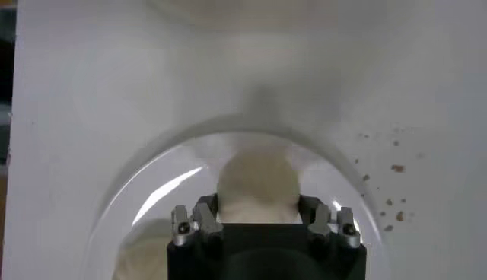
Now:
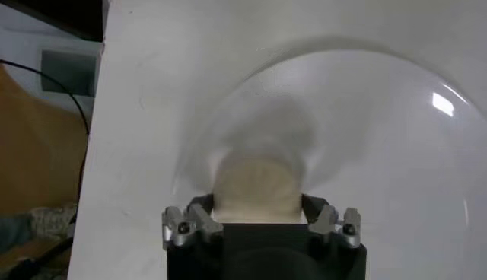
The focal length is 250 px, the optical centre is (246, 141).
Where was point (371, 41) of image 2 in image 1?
[237, 119]
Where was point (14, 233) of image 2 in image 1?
out of view
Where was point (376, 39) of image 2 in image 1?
[241, 116]
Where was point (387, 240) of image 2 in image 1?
out of view
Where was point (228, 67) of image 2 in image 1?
[122, 159]
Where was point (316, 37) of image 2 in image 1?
[192, 123]
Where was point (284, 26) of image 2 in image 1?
[164, 118]
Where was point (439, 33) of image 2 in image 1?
[290, 104]
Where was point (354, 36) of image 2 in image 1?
[223, 117]
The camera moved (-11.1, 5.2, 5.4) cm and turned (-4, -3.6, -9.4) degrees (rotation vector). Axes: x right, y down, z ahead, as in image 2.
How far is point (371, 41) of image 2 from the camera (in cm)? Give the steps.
In image 1: (237, 119)
Lens distortion: small
Corrected for the turn = (237, 119) rotated by (4, 3.6, 9.4) degrees = (258, 101)
Shift in x = 258 - 371 = -113 px
Pixels from centre = 258 - 246 = 12 px
Depth = (focal length * move right - pixels from centre * move ahead) / shift = (250 * (-11.1) - 12 * 5.4) / (-113) = (-2775 - 64.8) / (-113) = -2839.8 / (-113) = 25.1 cm
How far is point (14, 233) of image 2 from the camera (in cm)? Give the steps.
In image 1: out of view, so can't triangulate
Estimated depth ~ 82.0 cm
